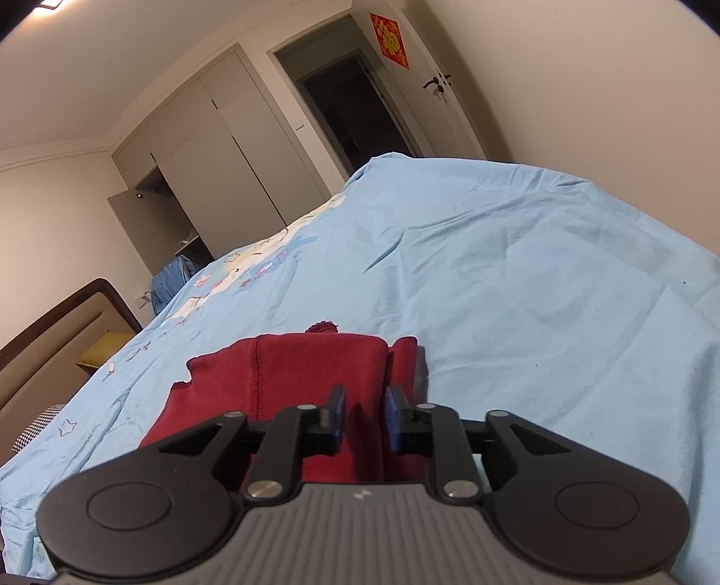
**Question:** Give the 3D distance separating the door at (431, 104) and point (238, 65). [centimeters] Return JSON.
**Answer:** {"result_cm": 180.6}

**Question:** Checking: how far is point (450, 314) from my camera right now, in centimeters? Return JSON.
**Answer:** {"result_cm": 23.3}

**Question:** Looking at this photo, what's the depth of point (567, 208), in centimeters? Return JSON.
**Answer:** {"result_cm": 27.0}

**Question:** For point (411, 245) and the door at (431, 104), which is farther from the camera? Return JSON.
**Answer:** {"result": "door at (431, 104)"}

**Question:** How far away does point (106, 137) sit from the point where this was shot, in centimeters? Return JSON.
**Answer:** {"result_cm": 238.9}

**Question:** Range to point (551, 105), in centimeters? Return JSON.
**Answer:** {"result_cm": 138.5}

